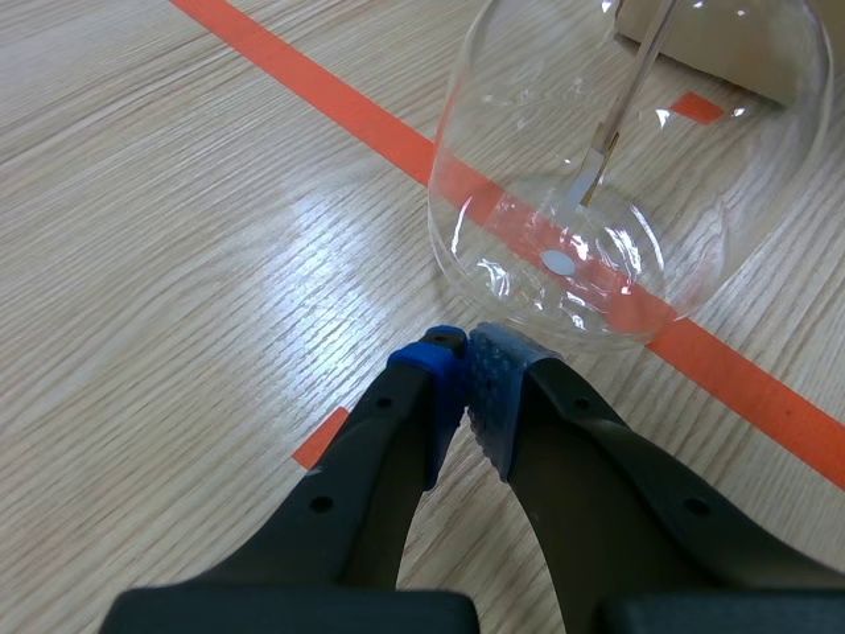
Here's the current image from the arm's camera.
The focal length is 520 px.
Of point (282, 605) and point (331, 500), point (282, 605) is higher.
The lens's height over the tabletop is 15 cm.
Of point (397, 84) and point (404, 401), point (404, 401) is higher.
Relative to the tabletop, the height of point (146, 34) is 0 cm.
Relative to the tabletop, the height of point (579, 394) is 6 cm.
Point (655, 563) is 8 cm above the tabletop.
